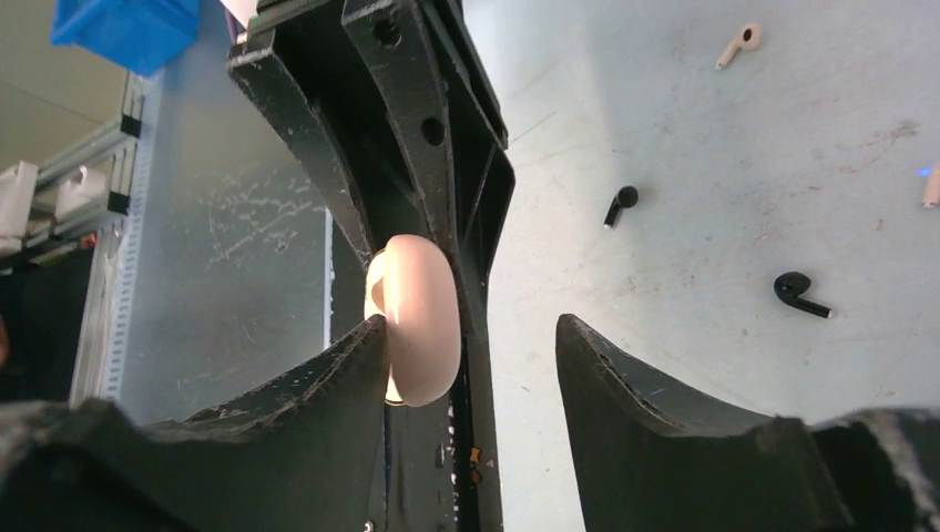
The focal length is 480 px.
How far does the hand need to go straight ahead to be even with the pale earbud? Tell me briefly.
0.226 metres from the fingertips.

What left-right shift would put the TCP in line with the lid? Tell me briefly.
0.016 metres left, approximately.

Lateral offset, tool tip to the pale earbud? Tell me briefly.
0.172 metres right, roughly.

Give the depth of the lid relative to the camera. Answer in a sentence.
It's roughly 0.145 metres from the lens.

